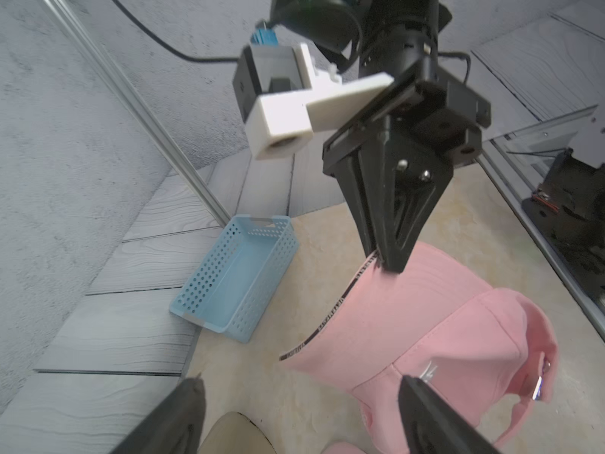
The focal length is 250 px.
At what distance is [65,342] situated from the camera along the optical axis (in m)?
0.394

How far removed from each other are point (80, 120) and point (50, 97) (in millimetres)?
50

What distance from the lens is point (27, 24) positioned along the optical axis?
46.4cm

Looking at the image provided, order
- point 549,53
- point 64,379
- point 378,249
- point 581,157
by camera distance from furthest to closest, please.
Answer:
point 549,53 → point 64,379 → point 581,157 → point 378,249

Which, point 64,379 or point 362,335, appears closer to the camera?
point 362,335

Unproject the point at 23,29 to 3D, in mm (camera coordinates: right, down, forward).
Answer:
(-500, -330, 457)

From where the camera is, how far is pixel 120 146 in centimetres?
57.8

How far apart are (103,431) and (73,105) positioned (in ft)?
1.869

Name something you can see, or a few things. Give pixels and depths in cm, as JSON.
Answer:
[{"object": "brim", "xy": [424, 290], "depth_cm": 17.6}]

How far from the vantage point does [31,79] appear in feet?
1.480

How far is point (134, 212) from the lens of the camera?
0.568 meters

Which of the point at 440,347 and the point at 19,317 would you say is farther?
the point at 19,317

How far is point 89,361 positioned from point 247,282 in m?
0.315

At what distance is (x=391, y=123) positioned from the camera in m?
0.155

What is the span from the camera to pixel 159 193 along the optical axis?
25.01 inches

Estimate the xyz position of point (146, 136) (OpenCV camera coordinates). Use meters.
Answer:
(-0.400, -0.215, 0.646)

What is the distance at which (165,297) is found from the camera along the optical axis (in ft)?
1.854

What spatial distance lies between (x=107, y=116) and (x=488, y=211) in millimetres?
822
